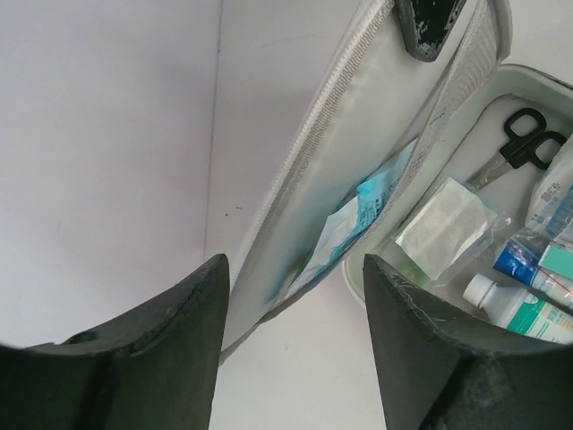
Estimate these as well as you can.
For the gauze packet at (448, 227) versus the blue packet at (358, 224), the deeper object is the gauze packet.
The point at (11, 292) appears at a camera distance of 42.6 cm.
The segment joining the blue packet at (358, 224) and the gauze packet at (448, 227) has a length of 22.9 cm.
